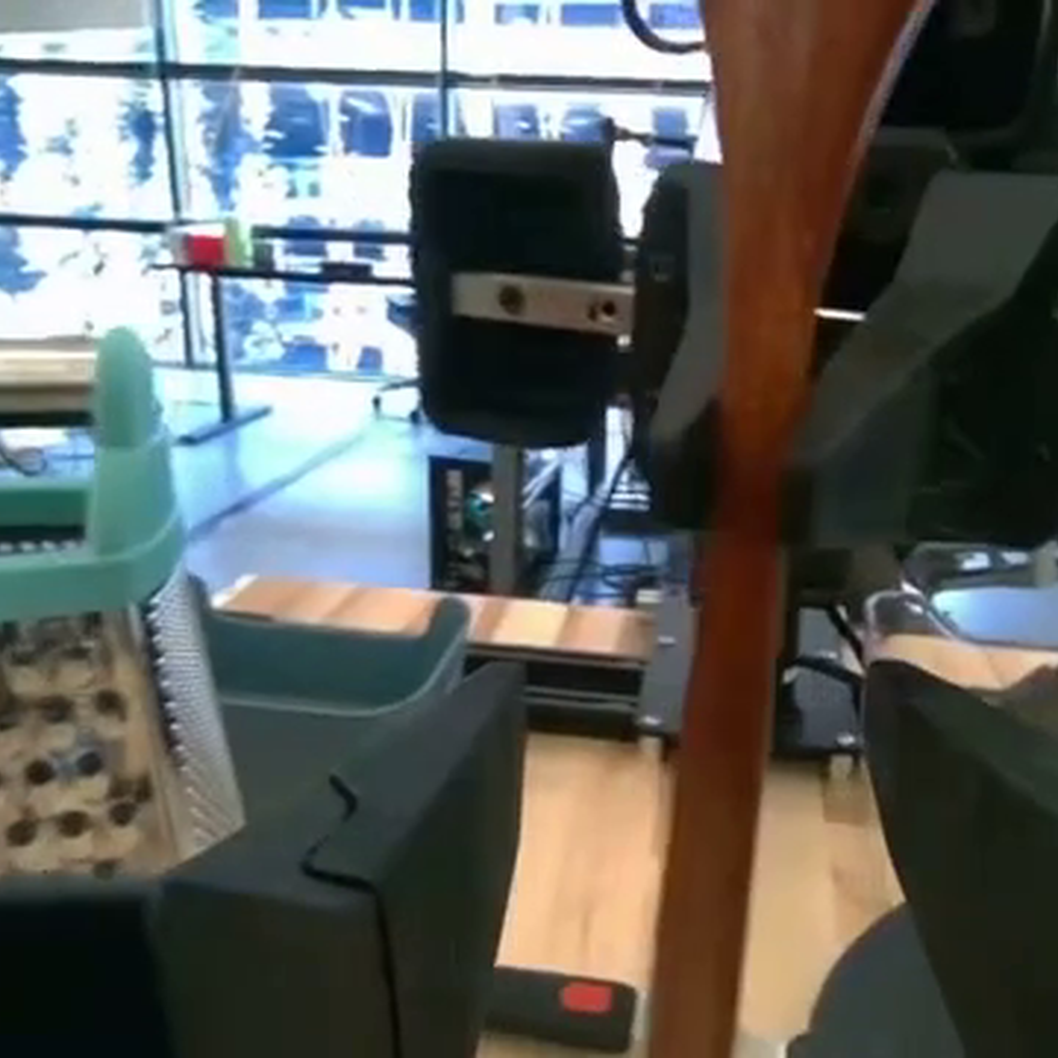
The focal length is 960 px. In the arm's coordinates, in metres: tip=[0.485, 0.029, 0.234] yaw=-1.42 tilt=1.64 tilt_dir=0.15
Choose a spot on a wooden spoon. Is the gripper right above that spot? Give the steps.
Wooden spoon: at (803, 54)
Going straight down, the gripper lands at: (696, 814)
Error right in the image: about 0.006 m
Error up in the image: about 0.006 m
Image right, in the arm's axes = (cos(yaw), sin(yaw)) = (cos(-1.42), sin(-1.42)) = (0.150, -0.989)
Image up, in the arm's axes = (-sin(yaw), cos(yaw)) = (0.989, 0.150)
Move = error right * image right + error up * image up = 0.006 * (0.150, -0.989) + 0.006 * (0.989, 0.150) = (0.007, -0.005) m
Goal = tip + move = (0.485, 0.029) + (0.007, -0.005) = (0.492, 0.024) m
Distance to move = sqrt(0.007^2 + (-0.005)^2) = 0.009 m
Lined up (within 0.02 m)? 0.009 < 0.02, so yes
